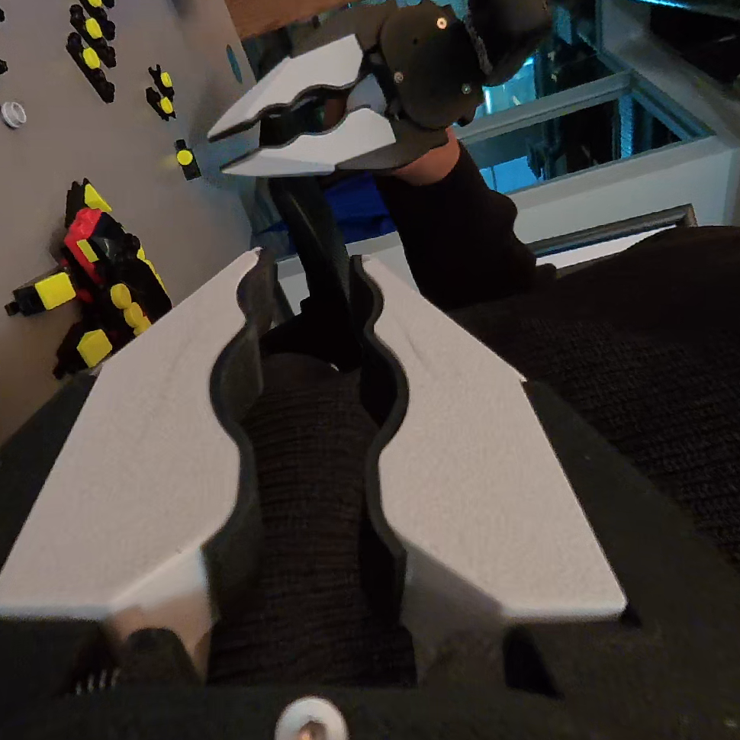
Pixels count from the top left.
[request] How far apart, point to point, are the surface at column 384, row 260 and the surface at column 129, row 181?
[reply] 231.2 centimetres
[request] what is distance of the surface at column 249, row 614 to the camera
[reply] 20.7 centimetres
[request] How far does the camera sit from the surface at column 547, row 359?
[reply] 28.0 centimetres
[request] What is the distance between the surface at column 108, row 527 and the surface at column 547, row 359, measured point to point?
[reply] 23.6 centimetres
[request] depth check: the surface at column 129, row 181 vs the surface at column 384, row 260, which is farther
[reply] the surface at column 384, row 260
